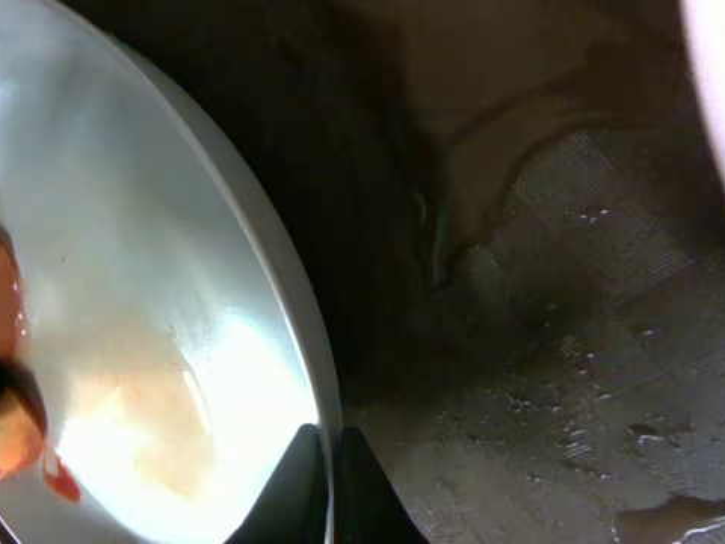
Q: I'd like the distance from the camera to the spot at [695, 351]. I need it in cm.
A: Looks like 7.6 cm.
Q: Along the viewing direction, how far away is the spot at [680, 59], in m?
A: Maybe 0.067 m.
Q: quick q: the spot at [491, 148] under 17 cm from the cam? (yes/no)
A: Yes.
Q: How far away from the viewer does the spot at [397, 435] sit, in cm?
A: Close to 10.6 cm.
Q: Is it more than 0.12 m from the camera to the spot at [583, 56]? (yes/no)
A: No.
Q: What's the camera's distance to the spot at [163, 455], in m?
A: The depth is 0.142 m.
